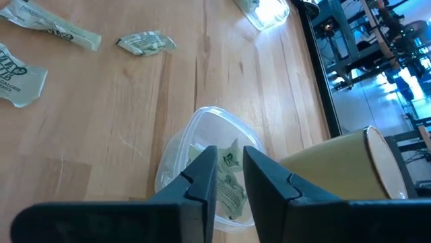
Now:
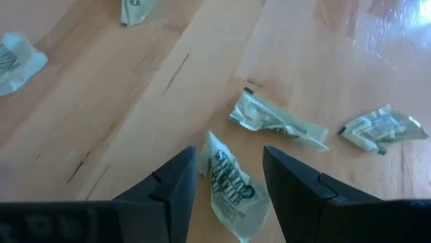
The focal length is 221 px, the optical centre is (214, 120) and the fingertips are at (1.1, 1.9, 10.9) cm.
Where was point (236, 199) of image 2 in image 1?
[8, 76]
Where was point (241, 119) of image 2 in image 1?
[11, 17]
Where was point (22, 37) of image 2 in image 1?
out of view
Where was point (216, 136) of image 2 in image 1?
out of view
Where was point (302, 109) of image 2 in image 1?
[84, 23]
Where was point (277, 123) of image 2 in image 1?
[51, 26]
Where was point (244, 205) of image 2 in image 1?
[17, 80]
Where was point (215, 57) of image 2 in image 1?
out of view
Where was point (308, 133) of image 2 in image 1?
[86, 38]
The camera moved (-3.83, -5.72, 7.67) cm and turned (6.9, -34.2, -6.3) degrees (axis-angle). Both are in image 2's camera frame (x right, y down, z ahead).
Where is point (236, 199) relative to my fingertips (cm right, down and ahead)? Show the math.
Match in image 1: (8, 76)
Lens distortion: small
Corrected for the turn = (8, 76) rotated by (-6.9, 34.2, 6.3) degrees = (184, 101)
Parallax in y = 101 - 199 = -98 px
Pixels from centre = 101 - 120 = -19 px
Depth = (focal length · move down - pixels from centre · move ahead) / parallax = (221 · (-5.72) - (-19) · 7.67) / (-98) = (-1264.12 - (-145.73)) / (-98) = -1118.39 / (-98) = 11.4 cm
Right of the camera = (x - centre x) · depth / focal length = (236 - 214) · 11.4 / 221 = 1.1 cm
Down from the camera = (y - centre y) · depth / focal length = (199 - 120) · 11.4 / 221 = 4.1 cm
From the fingertips = (right, down, depth) - fingertips = (1.1, 4.1, 11.4) - (1.1, 1.9, 10.9) = (0.0, 2.2, 0.5) cm
Would closing now pinch that exact spot? no
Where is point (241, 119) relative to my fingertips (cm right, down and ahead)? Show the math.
Match in image 1: (11, 17)
Lens distortion: small
Corrected for the turn = (11, 17) rotated by (-6.9, 34.2, 6.3) degrees = (192, 59)
Parallax in y = 59 - 119 = -60 px
Pixels from centre = 59 - 120 = -61 px
Depth = (focal length · move down - pixels from centre · move ahead) / parallax = (221 · (-5.72) - (-61) · 7.67) / (-60) = (-1264.12 - (-467.87)) / (-60) = -796.25 / (-60) = 13.3 cm
Right of the camera = (x - centre x) · depth / focal length = (241 - 214) · 13.3 / 221 = 1.6 cm
Down from the camera = (y - centre y) · depth / focal length = (119 - 120) · 13.3 / 221 = -0.1 cm
From the fingertips = (right, down, depth) - fingertips = (1.6, -0.1, 13.3) - (1.1, 1.9, 10.9) = (0.5, -2.0, 2.4) cm
Would closing now pinch that exact spot? no
